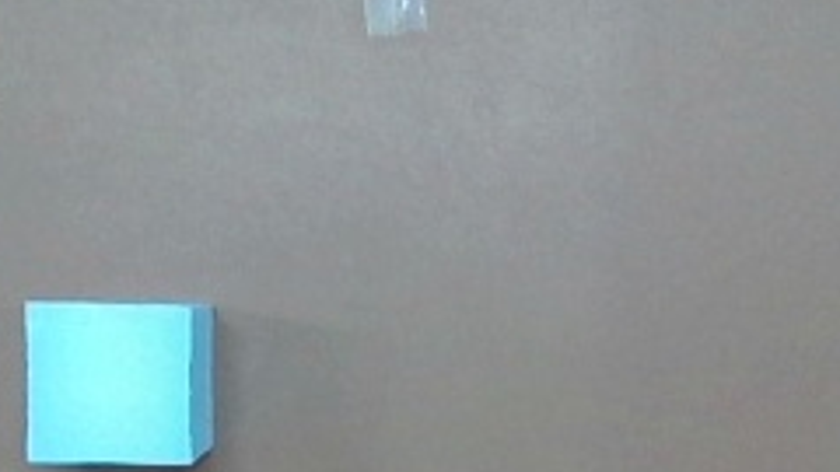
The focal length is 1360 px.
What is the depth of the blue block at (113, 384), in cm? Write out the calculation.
Actual span ≈ 7.0 cm
Edges: (26, 384), (211, 384)
Span in the image = 211 - 26 = 185 px
Distance = focal length · actual span / span in the image = 1360 · 7.0 / 185 = 51.5 cm
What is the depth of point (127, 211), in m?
0.55
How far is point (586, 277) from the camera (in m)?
0.55
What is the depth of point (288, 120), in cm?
54.3
